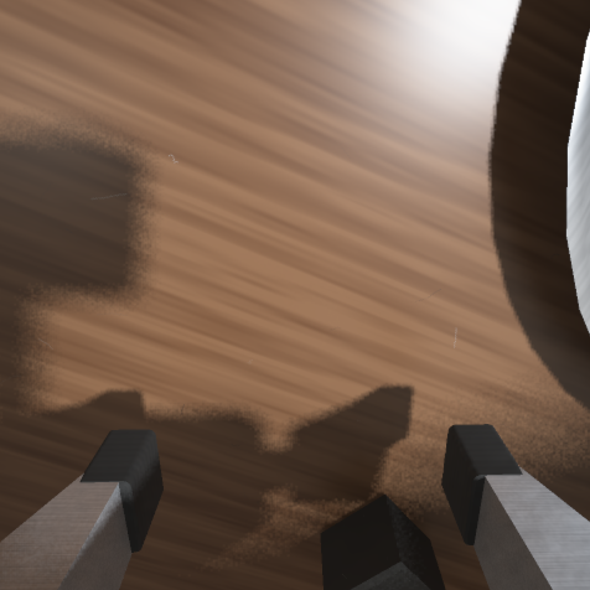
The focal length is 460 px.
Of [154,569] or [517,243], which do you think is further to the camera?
[154,569]

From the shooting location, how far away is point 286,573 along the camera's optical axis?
0.164 meters

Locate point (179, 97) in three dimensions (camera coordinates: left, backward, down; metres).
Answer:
(0.026, -0.106, -0.045)

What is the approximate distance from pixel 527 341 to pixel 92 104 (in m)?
0.129

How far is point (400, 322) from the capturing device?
0.127m

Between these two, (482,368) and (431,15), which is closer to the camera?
(431,15)

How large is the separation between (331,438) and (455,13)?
0.117 m

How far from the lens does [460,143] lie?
109mm

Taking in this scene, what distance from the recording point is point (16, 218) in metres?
0.116

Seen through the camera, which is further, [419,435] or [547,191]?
[419,435]

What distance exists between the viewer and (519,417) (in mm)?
139

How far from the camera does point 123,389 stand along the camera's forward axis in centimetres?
13.5

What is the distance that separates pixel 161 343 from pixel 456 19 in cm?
10.8

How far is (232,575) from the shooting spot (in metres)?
0.164

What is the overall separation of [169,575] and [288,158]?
5.91 inches

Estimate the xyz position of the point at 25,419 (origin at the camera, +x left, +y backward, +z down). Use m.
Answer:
(0.080, -0.139, 0.037)

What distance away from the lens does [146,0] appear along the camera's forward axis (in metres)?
0.099
